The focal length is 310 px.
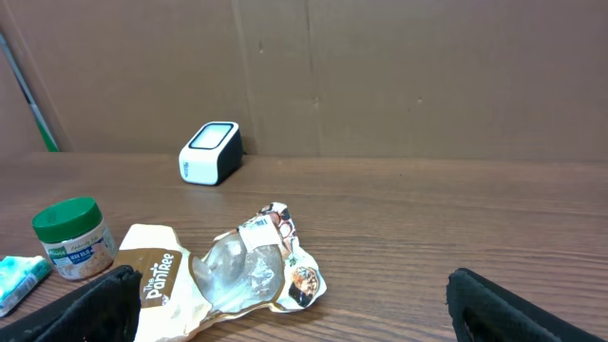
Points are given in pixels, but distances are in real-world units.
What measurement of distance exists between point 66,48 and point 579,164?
111.8 cm

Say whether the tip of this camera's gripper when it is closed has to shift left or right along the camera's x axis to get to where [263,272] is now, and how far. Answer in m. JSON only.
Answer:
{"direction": "left", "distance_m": 0.038}

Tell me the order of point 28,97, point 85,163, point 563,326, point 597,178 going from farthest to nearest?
1. point 28,97
2. point 85,163
3. point 597,178
4. point 563,326

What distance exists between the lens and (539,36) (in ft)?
1.510

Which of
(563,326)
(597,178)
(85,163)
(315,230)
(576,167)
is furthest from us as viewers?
(85,163)

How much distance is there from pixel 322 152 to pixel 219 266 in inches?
14.33

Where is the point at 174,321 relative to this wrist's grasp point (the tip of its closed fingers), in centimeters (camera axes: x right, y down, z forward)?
(-11.2, 10.0, 17.6)

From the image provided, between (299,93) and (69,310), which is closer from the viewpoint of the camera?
(69,310)

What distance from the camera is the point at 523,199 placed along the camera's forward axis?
1.441 ft

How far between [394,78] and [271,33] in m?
0.243

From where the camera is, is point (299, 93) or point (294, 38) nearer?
point (294, 38)

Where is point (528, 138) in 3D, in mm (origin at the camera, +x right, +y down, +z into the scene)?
(392, -54, 526)

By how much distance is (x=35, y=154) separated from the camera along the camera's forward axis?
0.895 meters

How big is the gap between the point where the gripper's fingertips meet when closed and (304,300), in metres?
0.217

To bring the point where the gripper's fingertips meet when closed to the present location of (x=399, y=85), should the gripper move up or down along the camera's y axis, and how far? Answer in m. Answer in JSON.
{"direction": "up", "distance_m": 0.185}

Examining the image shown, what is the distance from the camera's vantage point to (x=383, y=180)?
532 mm

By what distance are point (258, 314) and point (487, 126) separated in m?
0.488

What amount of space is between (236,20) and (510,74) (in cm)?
48.9

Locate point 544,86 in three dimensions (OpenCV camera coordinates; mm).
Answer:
(388, -132, 485)

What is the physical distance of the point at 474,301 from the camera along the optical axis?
0.263ft

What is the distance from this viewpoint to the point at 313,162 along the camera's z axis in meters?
0.630

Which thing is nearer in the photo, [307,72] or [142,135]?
[307,72]

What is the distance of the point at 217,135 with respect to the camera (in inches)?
23.78

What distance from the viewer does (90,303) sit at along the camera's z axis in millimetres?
73

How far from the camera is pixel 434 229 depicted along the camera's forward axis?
39.8 cm

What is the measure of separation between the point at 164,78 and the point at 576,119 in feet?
2.597

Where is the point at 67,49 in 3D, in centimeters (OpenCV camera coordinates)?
(-58.3, -30.0, 76.2)
